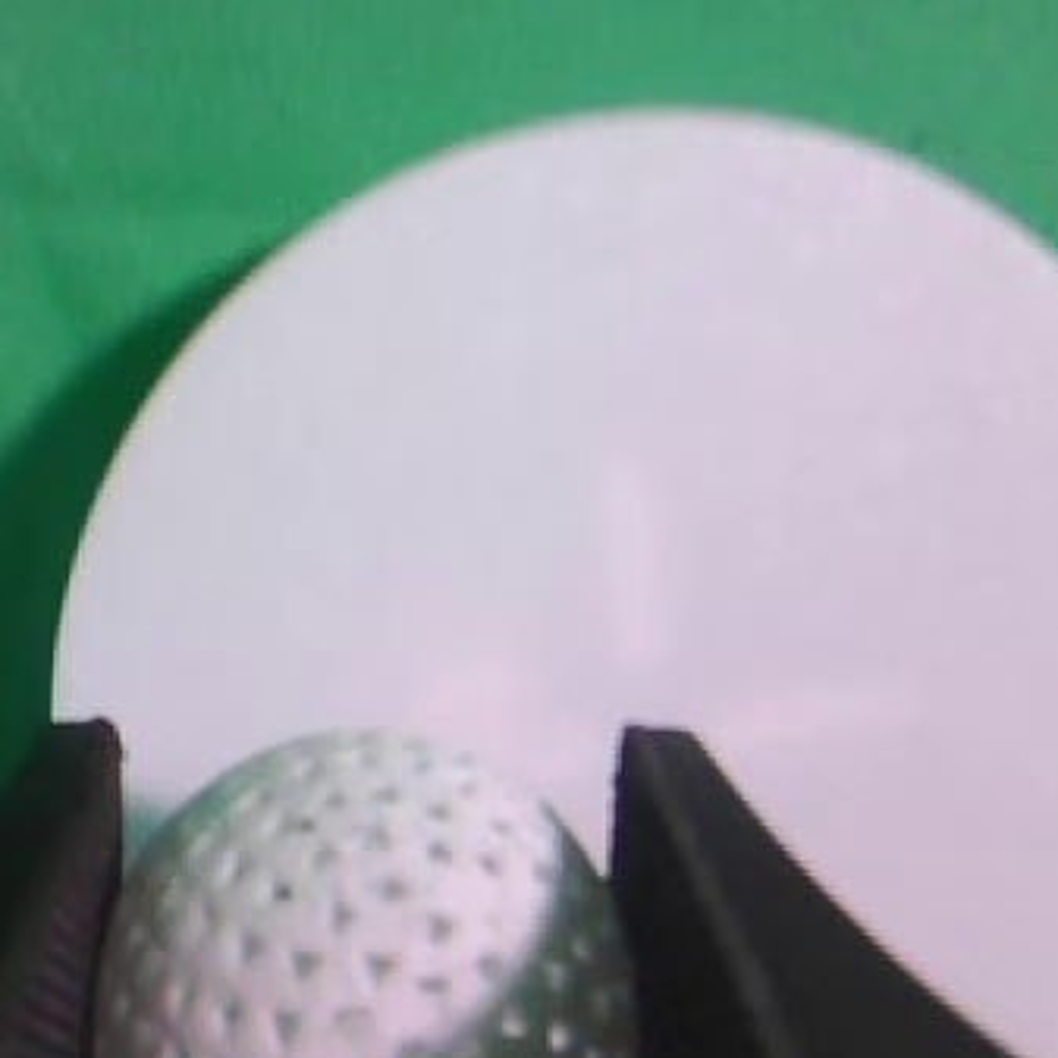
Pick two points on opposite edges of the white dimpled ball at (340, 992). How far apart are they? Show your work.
Physical span ≈ 3.4 cm
Edges: (102, 992), (629, 992)
Span in pixels = 629 - 102 = 527 px
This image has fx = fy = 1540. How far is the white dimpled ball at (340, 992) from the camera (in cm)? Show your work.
Distance from the camera = focal length · physical span / span in pixels = 1540 · 3.4 / 527 = 9.9 cm
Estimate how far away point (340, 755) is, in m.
0.109
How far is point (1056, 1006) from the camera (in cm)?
16.0
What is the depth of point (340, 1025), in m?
0.094
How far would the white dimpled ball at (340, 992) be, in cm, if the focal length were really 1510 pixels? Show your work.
Distance from the camera = focal length · physical span / span in pixels = 1510 · 3.4 / 527 = 9.7 cm
